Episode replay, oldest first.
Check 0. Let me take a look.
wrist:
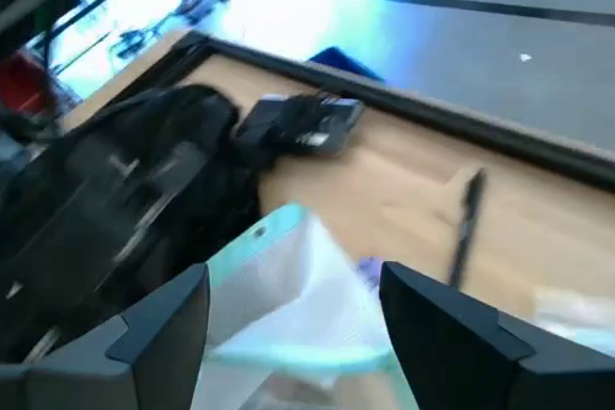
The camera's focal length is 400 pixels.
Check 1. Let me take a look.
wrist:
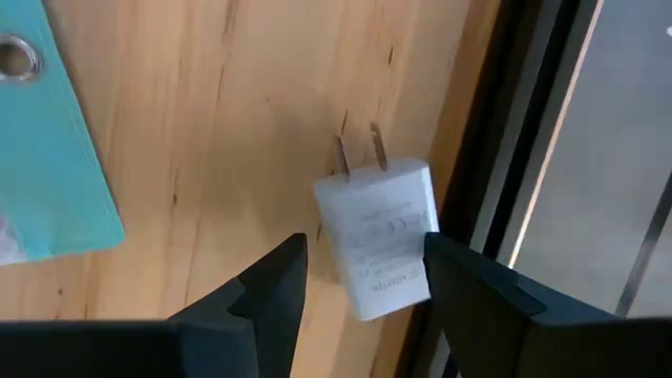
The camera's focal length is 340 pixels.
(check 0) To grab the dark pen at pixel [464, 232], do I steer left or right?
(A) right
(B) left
(A) right
